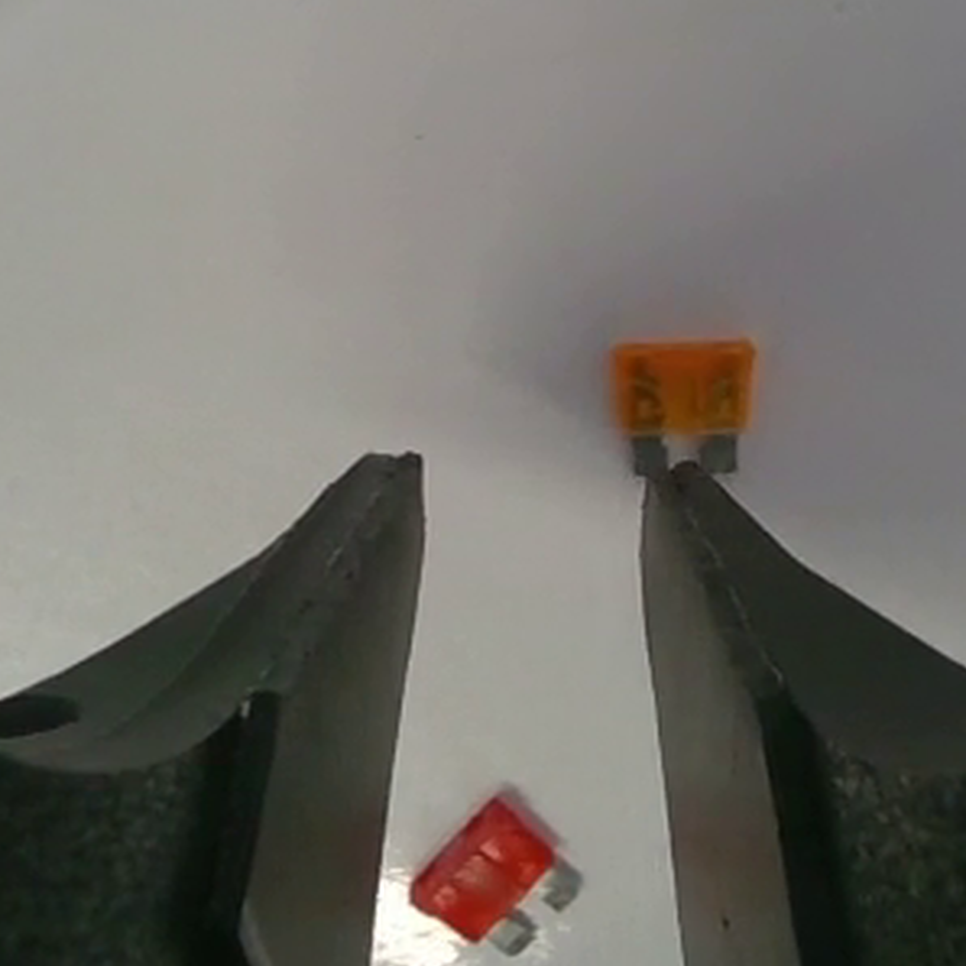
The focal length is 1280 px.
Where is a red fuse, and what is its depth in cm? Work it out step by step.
Pixel: (504, 860)
Edge pixels: (454, 926), (546, 834)
Apparent size = sqrt((546 - 454)**2 + (926 - 834)**2) = 130 px
Real size ~ 2.0 cm
Depth = focal length * real size / apparent size = 1280 * 2.0 / 130 = 19.7 cm
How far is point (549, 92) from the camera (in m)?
0.169
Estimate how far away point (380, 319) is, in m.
0.174
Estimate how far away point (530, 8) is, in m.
0.168
